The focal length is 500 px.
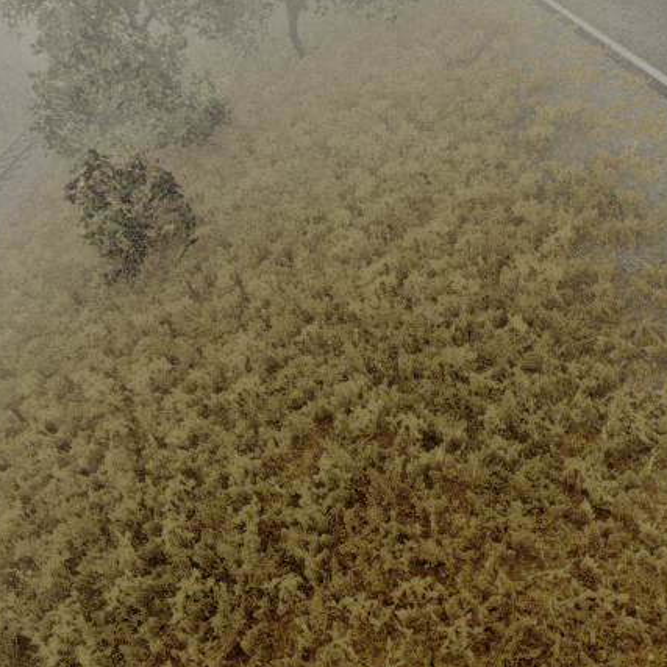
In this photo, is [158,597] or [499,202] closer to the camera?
[158,597]

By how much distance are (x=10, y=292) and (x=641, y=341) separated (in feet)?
49.4

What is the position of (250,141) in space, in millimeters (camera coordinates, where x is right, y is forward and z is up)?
(-2771, 17079, 6229)

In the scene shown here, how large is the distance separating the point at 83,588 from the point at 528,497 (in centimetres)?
641

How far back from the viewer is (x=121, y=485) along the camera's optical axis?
7.55 metres

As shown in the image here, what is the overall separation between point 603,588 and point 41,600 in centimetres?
723

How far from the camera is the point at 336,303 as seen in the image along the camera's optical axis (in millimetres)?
10258

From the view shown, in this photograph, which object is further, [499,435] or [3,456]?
[3,456]

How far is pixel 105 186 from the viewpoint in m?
11.8

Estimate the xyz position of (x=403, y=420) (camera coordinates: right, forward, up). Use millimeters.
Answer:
(998, 7141, -1285)

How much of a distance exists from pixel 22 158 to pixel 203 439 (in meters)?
21.3

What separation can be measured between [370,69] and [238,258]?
10342mm

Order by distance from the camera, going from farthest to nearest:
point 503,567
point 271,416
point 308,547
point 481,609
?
point 271,416, point 308,547, point 503,567, point 481,609

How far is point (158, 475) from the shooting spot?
8.14 metres

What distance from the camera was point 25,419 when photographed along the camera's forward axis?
9771 mm

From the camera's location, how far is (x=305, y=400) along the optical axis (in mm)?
8449

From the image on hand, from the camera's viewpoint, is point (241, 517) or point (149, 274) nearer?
point (241, 517)

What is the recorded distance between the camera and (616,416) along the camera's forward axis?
6322 mm

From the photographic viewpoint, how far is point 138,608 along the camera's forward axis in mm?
6315

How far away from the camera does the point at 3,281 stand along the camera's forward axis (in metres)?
14.0

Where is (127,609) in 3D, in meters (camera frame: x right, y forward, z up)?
(-2.72, 6.12, -3.65)

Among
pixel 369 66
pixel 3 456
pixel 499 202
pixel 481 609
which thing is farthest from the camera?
pixel 369 66

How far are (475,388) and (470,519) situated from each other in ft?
6.67
